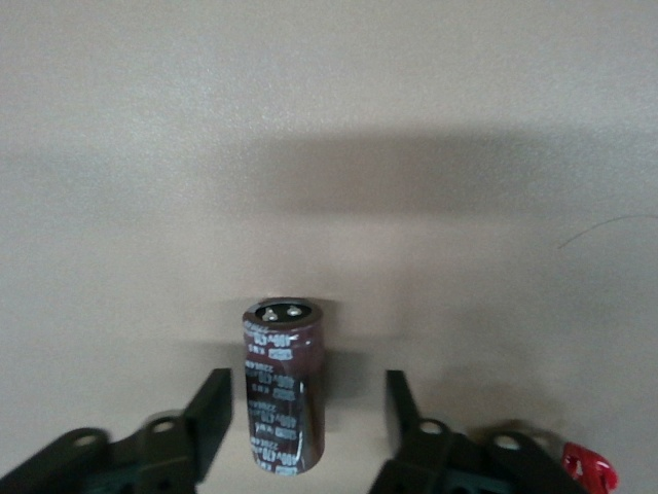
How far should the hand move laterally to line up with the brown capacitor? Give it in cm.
left: 0.7 cm

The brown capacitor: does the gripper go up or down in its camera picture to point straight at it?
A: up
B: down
A: up

